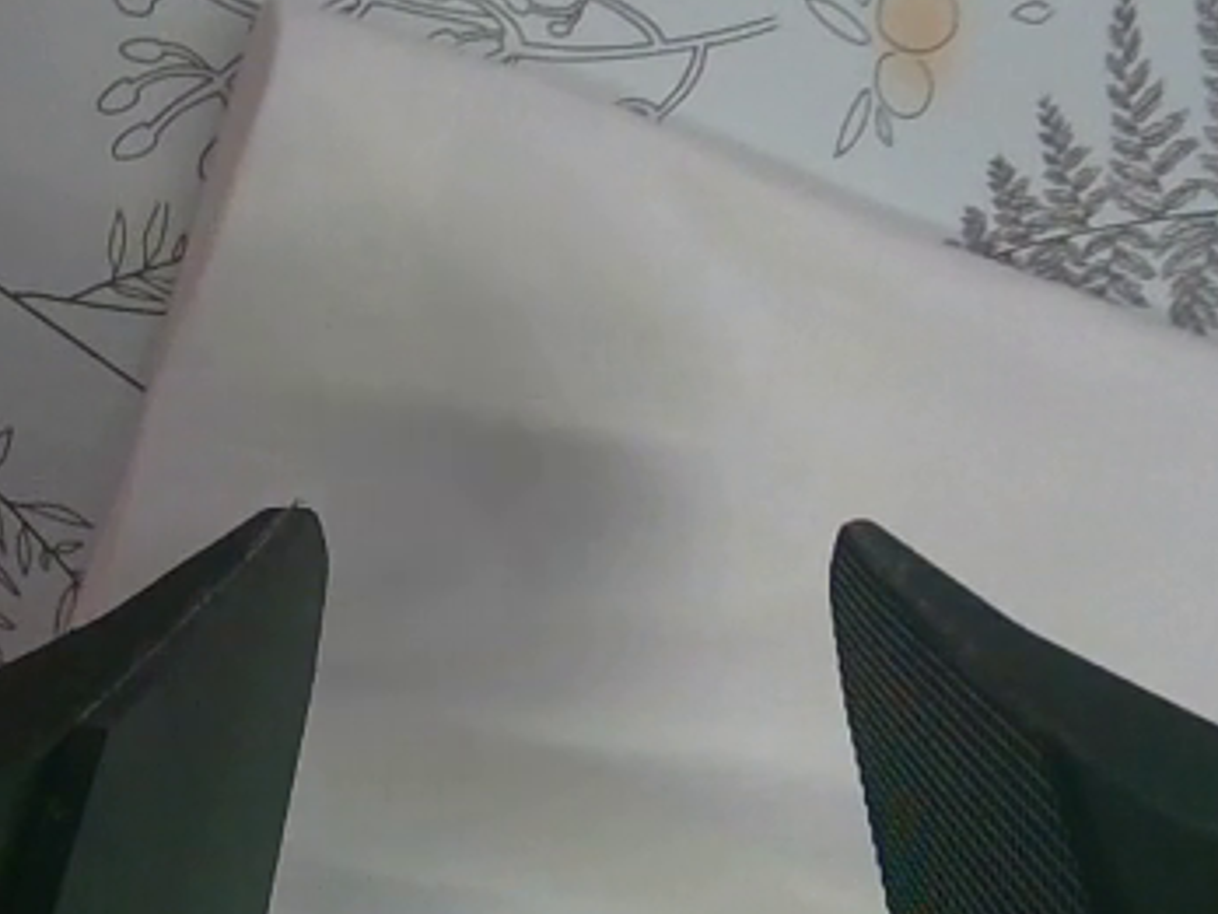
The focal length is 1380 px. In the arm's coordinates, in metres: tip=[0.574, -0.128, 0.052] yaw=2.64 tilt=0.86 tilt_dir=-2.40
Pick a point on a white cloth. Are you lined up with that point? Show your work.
White cloth: pixel (586, 372)
Spot straight below the gripper: (480, 504)
Error right in the image ≈ 0.015 m
Error up in the image ≈ 0.017 m
Image right, in the arm's axes = (cos(yaw), sin(yaw)) = (cos(2.64), sin(2.64)) = (-0.877, 0.481)
Image up, in the arm's axes = (-sin(yaw), cos(yaw)) = (-0.481, -0.877)
Move = error right × image right + error up × image up = 0.015 × (-0.877, 0.481) + 0.017 × (-0.481, -0.877) = (-0.021, -0.008) m
Target = tip + move = (0.574, -0.128) + (-0.021, -0.008) = (0.553, -0.136) m
Length of the move = √((-0.021)² + (-0.008)²) = 0.022 m
Lined up (within 0.02 m)? 0.022 ≥ 0.02, so no
